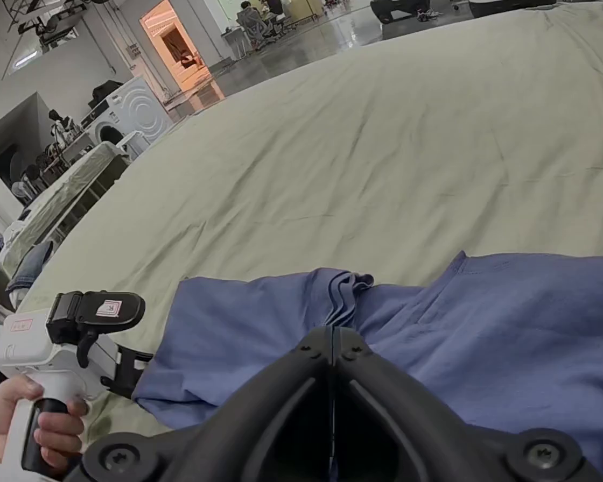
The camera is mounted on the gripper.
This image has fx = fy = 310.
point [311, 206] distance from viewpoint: 37.4 cm
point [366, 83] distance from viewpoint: 59.1 cm
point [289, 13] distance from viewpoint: 625.7 cm
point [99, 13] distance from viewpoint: 499.9 cm
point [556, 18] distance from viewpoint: 45.2 cm
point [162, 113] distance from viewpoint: 275.6 cm
